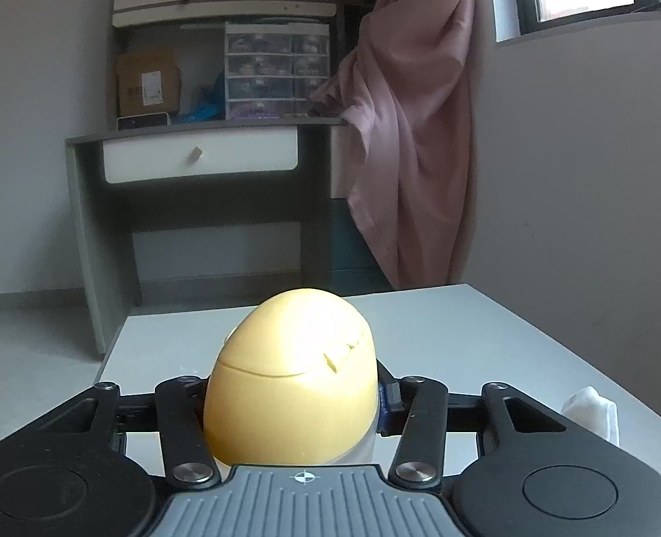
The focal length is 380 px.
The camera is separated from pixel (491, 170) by 102.2 cm.
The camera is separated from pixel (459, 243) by 121.4 cm.
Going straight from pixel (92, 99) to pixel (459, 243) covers 160.8 cm.
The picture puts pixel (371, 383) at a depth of 9.9 cm.
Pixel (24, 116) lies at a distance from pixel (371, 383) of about 193.8 cm.
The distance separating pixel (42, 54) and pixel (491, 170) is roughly 189.9 cm.
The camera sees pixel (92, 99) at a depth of 131.0 cm.
